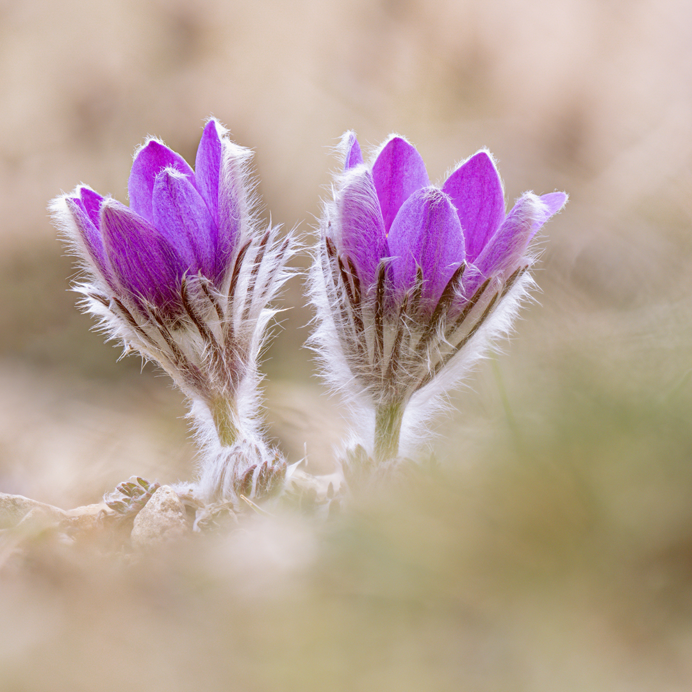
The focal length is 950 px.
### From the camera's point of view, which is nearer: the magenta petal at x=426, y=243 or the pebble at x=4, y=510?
It looks like the magenta petal is nearer.

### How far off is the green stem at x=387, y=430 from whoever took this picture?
Approximately 194 millimetres.

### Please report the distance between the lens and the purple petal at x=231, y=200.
I'd say 183 millimetres.

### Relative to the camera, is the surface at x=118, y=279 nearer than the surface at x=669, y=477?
No.

